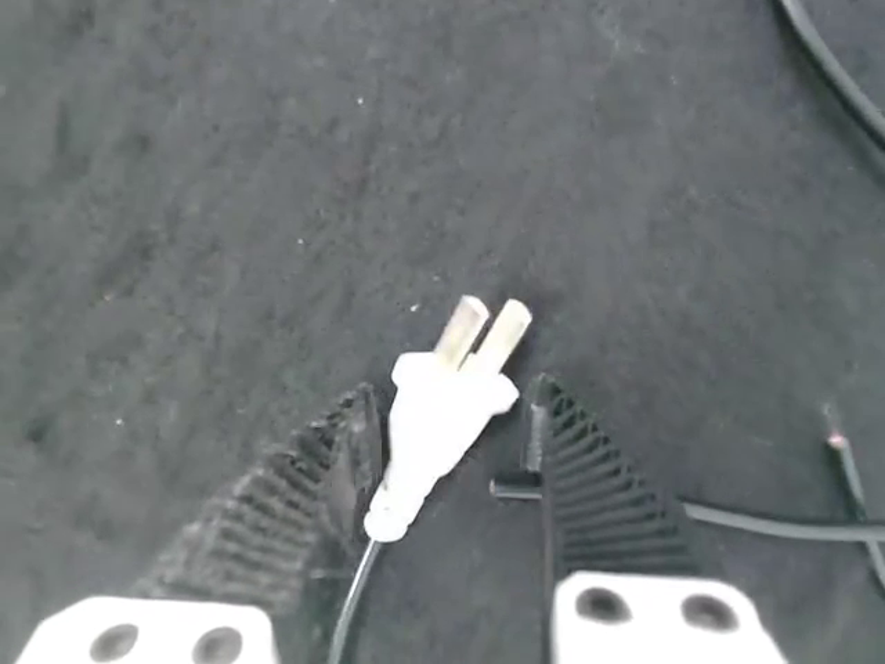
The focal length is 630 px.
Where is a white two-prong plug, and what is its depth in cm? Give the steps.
Location: (436, 415)
Opposite edges: (391, 374), (473, 443)
Span in pixels = sqrt((473 - 391)^2 + (443 - 374)^2) = 107 px
True span: about 2.0 cm
Depth = focal length * true span / span in pixels = 630 * 2.0 / 107 = 11.8 cm
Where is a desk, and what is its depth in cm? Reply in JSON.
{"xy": [166, 166], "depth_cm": 11.1}
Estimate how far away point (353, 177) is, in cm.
11.5
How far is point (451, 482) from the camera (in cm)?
12.6
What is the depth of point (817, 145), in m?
0.12
